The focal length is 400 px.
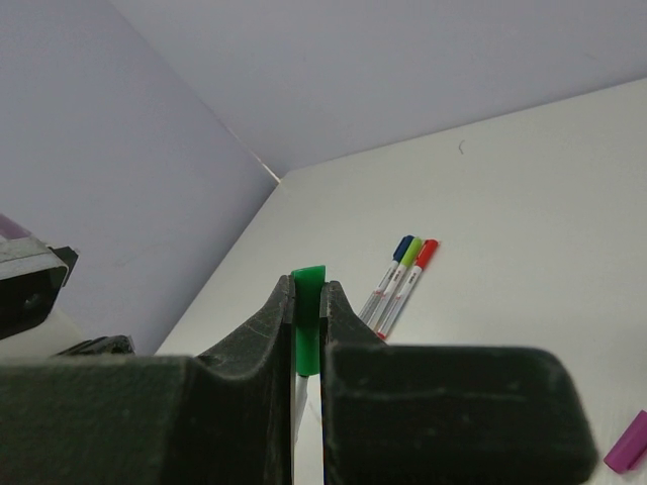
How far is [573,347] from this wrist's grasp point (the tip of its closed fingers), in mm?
263

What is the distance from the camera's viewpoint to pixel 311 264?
2.050ft

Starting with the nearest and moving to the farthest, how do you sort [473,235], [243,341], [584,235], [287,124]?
[243,341], [584,235], [473,235], [287,124]

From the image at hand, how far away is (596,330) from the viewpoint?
0.309 m

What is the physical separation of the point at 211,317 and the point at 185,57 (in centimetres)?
51.6

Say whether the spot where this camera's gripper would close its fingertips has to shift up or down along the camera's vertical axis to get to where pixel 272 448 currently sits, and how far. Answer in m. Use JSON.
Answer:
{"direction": "down", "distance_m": 0.025}

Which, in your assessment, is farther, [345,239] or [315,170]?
[315,170]

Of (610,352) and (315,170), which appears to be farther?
(315,170)

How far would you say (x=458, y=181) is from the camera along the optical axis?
53.8 centimetres

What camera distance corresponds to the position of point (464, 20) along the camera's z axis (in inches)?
19.36

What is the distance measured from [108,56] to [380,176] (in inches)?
22.45

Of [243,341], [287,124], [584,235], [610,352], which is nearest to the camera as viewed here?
[243,341]

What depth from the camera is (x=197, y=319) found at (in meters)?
0.734

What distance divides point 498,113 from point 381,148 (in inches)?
8.79

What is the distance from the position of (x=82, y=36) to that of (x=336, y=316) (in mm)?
867

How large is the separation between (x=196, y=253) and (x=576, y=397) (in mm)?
886

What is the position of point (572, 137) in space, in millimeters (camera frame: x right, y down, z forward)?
(283, -119, 461)

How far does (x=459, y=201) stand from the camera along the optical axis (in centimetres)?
50.9

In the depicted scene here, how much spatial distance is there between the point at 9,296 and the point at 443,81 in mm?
564

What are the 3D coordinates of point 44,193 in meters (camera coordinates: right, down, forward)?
(-0.494, -0.080, 0.678)

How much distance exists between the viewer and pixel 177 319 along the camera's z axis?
2.712ft

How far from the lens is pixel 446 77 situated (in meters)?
0.567

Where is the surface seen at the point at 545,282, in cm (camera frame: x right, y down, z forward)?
(19.7, 3.9, 36.3)

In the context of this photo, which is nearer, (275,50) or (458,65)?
(458,65)

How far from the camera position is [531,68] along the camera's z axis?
50.2cm

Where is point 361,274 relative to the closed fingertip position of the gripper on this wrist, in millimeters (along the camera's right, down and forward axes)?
(44, 30, 384)

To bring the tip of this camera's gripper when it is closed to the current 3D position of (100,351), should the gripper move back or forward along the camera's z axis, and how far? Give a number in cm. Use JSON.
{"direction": "forward", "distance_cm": 4.8}
